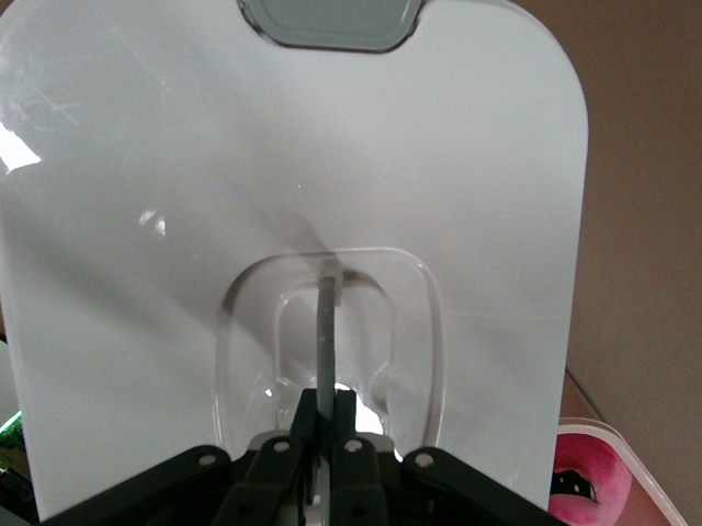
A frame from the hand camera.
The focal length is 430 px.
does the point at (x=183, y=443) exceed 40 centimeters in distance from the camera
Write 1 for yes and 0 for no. 0
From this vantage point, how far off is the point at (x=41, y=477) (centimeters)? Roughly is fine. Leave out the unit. 19
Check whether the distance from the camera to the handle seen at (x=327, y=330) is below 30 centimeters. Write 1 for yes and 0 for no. 1
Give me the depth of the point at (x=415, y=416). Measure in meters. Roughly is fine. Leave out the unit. 0.21
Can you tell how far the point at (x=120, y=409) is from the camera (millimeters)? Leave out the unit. 192
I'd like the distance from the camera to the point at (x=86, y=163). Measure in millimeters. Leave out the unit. 158
